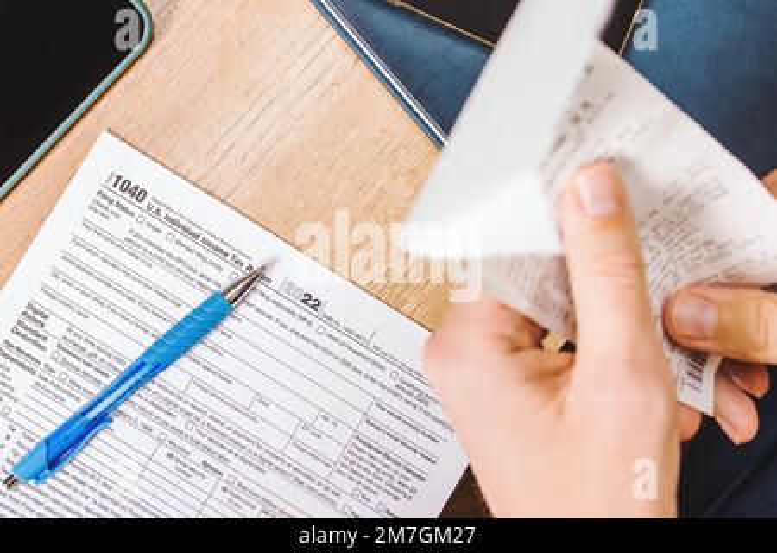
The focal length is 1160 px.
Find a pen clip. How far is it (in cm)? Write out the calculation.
Pixel: (75, 450)
Opposite edges: (37, 483), (109, 417)
Size in the image = √((109 - 37)² + (483 - 417)²) = 98 px
Real size ≈ 4.3 cm
Depth = focal length · real size / size in the image = 1160 · 4.3 / 98 = 50.9 cm
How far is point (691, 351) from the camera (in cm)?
50.3
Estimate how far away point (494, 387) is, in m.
0.465
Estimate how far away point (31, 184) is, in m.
0.509
